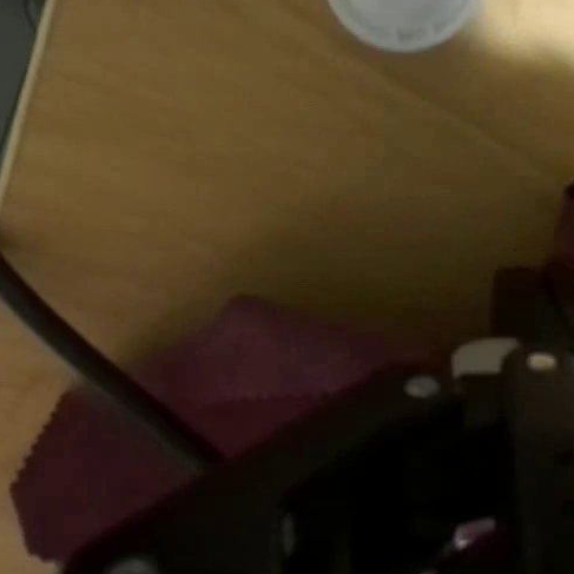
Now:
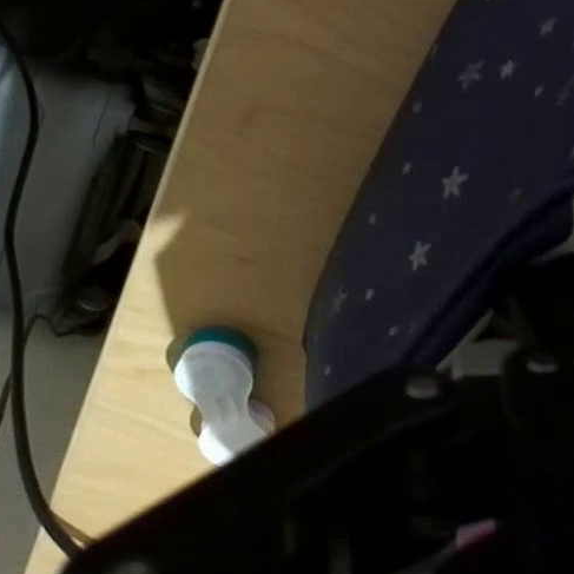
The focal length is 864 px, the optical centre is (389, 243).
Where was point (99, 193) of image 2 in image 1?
hidden
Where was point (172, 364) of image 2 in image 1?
out of view
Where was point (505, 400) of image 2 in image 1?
on the gripper
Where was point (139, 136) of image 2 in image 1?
hidden
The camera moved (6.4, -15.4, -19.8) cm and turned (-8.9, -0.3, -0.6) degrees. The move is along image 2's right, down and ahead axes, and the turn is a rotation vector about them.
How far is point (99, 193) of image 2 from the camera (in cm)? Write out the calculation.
In image 1: hidden, so can't triangulate
Depth: about 98.2 cm
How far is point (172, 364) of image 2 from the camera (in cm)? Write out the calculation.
In image 1: out of view, so can't triangulate
Depth: about 33.8 cm
